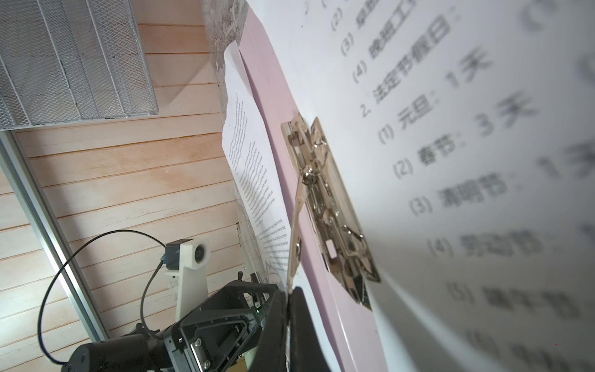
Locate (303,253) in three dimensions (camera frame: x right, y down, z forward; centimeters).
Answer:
(1.4, 4.7, 14.7)

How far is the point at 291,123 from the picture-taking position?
12.2cm

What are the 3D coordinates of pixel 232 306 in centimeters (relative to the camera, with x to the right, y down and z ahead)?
(-6.8, 15.9, 28.4)

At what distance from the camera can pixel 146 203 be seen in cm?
56.9

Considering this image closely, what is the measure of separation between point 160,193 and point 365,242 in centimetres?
61.8

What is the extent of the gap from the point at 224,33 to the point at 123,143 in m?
0.411

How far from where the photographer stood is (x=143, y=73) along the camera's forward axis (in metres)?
0.416

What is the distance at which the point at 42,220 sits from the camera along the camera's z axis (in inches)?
18.38

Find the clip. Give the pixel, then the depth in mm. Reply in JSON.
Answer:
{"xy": [332, 219], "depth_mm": 101}

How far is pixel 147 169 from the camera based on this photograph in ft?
1.801

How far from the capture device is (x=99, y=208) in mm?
532

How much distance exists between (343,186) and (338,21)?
0.055 metres

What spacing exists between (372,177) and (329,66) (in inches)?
1.63

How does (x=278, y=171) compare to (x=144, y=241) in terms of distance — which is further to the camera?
(x=144, y=241)

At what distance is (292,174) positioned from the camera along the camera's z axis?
0.142 metres

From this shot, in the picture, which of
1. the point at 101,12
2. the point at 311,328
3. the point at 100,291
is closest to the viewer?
the point at 311,328

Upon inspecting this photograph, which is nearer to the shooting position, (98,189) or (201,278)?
(201,278)

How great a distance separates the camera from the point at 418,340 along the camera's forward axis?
6.5cm
